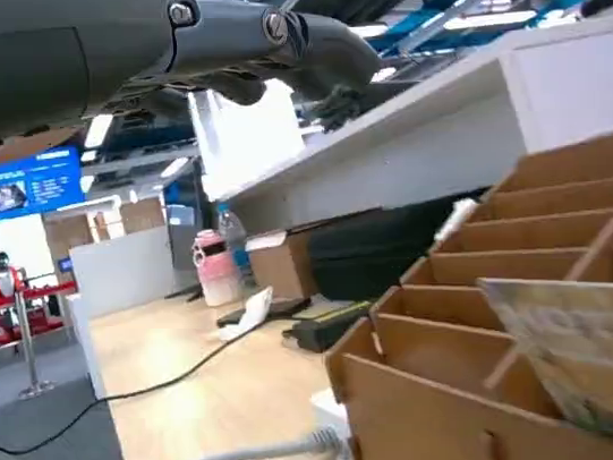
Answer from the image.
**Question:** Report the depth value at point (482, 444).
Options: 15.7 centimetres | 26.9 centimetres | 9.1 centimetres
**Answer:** 15.7 centimetres

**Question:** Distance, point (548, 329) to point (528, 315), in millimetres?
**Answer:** 5 millimetres

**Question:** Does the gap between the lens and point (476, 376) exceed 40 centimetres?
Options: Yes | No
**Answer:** No

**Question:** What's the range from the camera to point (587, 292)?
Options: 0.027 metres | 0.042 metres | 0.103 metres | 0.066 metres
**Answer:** 0.103 metres

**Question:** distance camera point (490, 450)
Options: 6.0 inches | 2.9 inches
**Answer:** 6.0 inches

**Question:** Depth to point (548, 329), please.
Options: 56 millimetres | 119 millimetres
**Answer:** 119 millimetres

